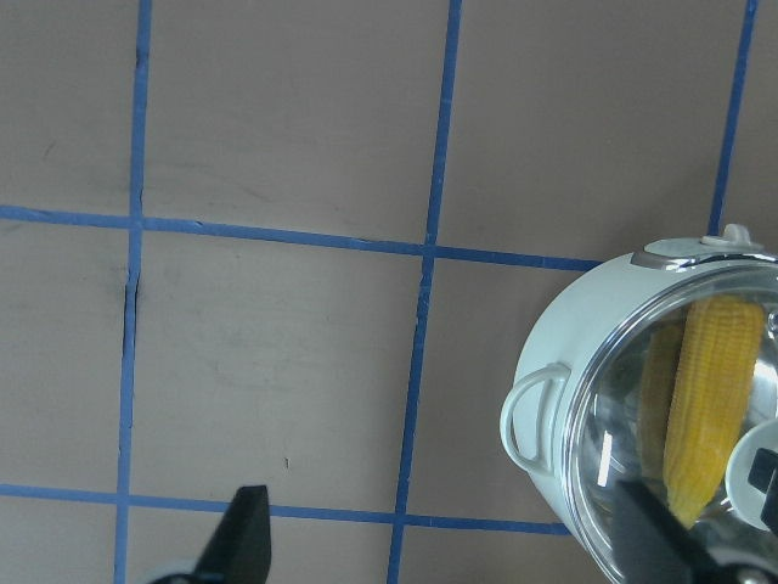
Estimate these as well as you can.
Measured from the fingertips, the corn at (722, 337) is 322 millimeters away.
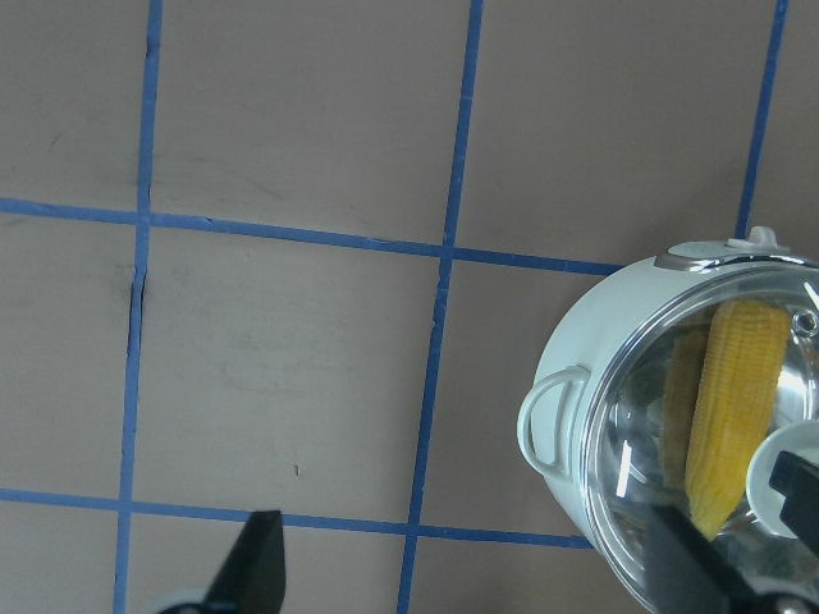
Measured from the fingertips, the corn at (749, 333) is 329 millimeters away.
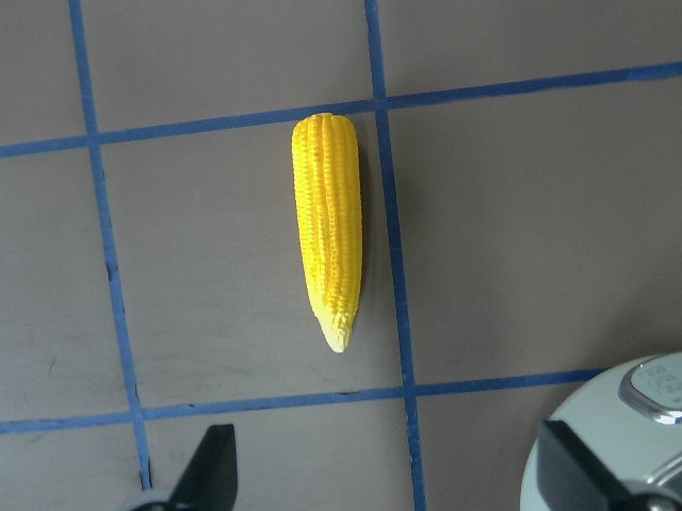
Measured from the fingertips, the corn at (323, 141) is 247 millimeters away.
